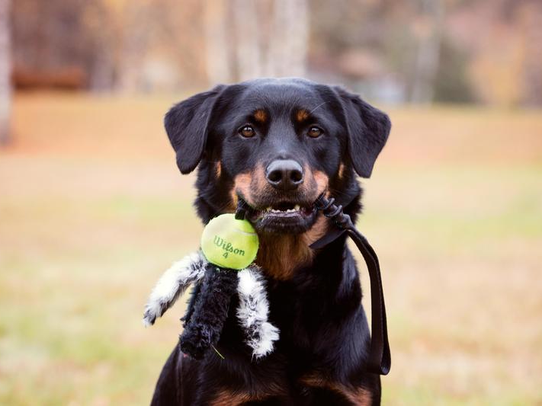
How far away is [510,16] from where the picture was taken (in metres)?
38.6

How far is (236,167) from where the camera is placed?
344 centimetres

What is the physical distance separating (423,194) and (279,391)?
14.7 m

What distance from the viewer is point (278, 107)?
3.53 m

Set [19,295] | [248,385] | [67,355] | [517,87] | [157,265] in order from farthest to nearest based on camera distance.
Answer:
[517,87]
[157,265]
[19,295]
[67,355]
[248,385]

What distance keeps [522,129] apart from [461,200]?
13.7 m

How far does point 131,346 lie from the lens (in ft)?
19.8

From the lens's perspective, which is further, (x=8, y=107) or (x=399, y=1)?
(x=399, y=1)

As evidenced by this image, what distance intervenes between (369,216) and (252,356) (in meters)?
11.1

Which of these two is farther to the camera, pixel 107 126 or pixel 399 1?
pixel 399 1

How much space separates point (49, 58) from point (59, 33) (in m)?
2.51

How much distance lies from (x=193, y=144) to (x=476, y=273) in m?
6.54

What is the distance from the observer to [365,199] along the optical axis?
15834mm

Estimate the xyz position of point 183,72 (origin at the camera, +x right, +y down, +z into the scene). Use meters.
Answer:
(-6.36, -9.46, 54.94)

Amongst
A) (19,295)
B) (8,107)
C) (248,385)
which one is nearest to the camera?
(248,385)

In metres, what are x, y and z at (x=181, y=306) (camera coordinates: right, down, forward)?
(-0.89, 1.03, 7.49)

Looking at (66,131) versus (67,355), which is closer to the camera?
(67,355)

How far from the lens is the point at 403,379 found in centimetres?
519

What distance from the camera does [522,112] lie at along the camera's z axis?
108ft

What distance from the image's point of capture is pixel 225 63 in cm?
3960

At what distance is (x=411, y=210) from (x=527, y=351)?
8948mm

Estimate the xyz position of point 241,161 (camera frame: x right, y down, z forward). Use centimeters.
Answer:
(-13, -19, 343)

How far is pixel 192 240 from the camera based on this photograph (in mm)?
11470
